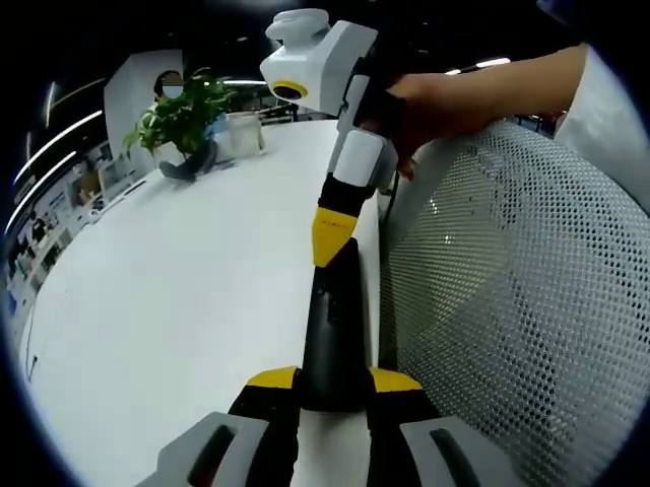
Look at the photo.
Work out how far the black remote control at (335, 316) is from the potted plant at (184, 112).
approximately 25.1 inches
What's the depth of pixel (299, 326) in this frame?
approximately 6.1 inches
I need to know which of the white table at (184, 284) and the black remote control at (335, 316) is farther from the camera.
the white table
